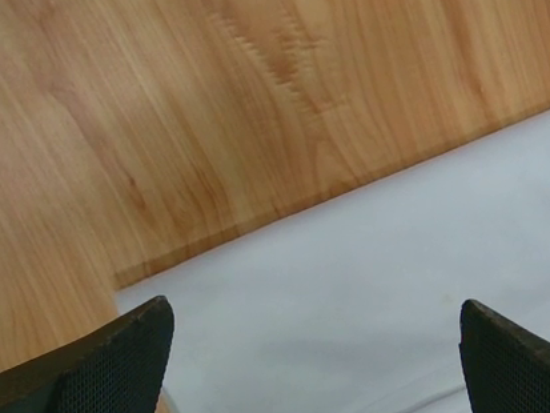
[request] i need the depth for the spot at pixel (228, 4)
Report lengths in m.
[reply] approximately 0.218 m
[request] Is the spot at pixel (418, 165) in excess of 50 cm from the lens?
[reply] no
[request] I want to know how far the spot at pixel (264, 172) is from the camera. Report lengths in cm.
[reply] approximately 23.0 cm
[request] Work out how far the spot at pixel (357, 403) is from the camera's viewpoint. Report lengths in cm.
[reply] approximately 25.6 cm
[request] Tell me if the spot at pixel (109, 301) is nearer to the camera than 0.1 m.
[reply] no
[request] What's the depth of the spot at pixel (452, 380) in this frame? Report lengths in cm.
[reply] approximately 26.6 cm
